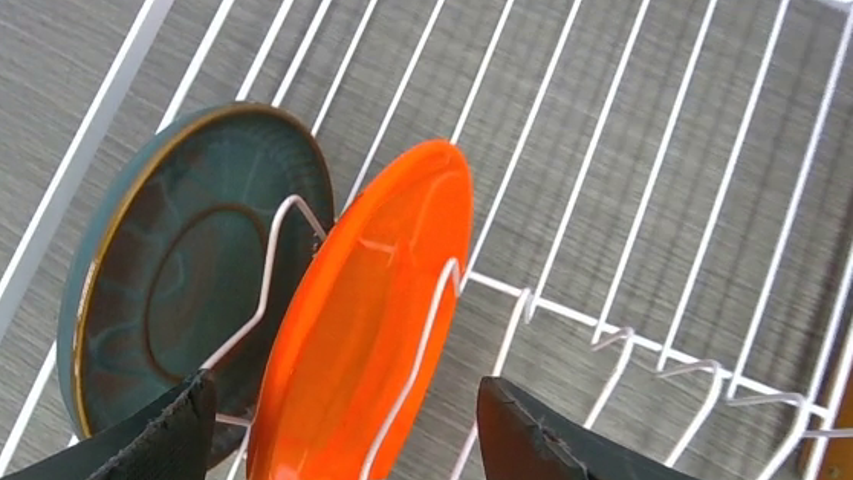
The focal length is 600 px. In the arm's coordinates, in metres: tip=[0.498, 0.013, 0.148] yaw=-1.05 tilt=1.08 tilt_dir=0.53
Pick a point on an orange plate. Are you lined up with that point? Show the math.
Orange plate: at (349, 340)
Where the gripper would land, going straight down: (356, 403)
Gap right in the picture ≈ -0.002 m
Gap up in the picture ≈ 0.019 m
Picture right, in the arm's axes = (cos(yaw), sin(yaw)) = (cos(-1.05), sin(-1.05)) = (0.498, -0.867)
Picture up, in the arm's axes = (-sin(yaw), cos(yaw)) = (0.867, 0.498)
Move = gap right × picture right + gap up × picture up = -0.002 × (0.498, -0.867) + 0.019 × (0.867, 0.498) = (0.015, 0.011) m
Target = tip + move = (0.498, 0.013) + (0.015, 0.011) = (0.513, 0.024) m
Length of the move = √(0.015² + 0.011²) = 0.019 m
Lined up (within 0.02 m)? 0.019 < 0.02, so yes
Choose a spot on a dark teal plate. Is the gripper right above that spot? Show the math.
Dark teal plate: at (165, 275)
Where the gripper would land, going straight down: (356, 403)
Gap right in the picture ≈ -0.060 m
Gap up in the picture ≈ 0.039 m
Picture right, in the arm's axes = (cos(yaw), sin(yaw)) = (cos(-1.05), sin(-1.05)) = (0.498, -0.867)
Picture up, in the arm's axes = (-sin(yaw), cos(yaw)) = (0.867, 0.498)
Move = gap right × picture right + gap up × picture up = -0.060 × (0.498, -0.867) + 0.039 × (0.867, 0.498) = (0.004, 0.071) m
Target = tip + move = (0.498, 0.013) + (0.004, 0.071) = (0.502, 0.084) m
Length of the move = √(0.004² + 0.071²) = 0.071 m
Lined up (within 0.02 m)? 0.071 ≥ 0.02, so no
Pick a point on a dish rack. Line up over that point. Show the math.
Dish rack: at (644, 103)
Where the gripper would land, going straight down: (356, 403)
Gap right in the picture ≈ 0.141 m
Gap up in the picture ≈ 0.149 m
Picture right, in the arm's axes = (cos(yaw), sin(yaw)) = (cos(-1.05), sin(-1.05)) = (0.498, -0.867)
Picture up, in the arm's axes = (-sin(yaw), cos(yaw)) = (0.867, 0.498)
Move = gap right × picture right + gap up × picture up = 0.141 × (0.498, -0.867) + 0.149 × (0.867, 0.498) = (0.199, -0.048) m
Target = tip + move = (0.498, 0.013) + (0.199, -0.048) = (0.697, -0.035) m
Length of the move = √(0.199² + (-0.048)²) = 0.205 m
Lined up before moving (within 0.02 m)? 0.205 ≥ 0.02, so no
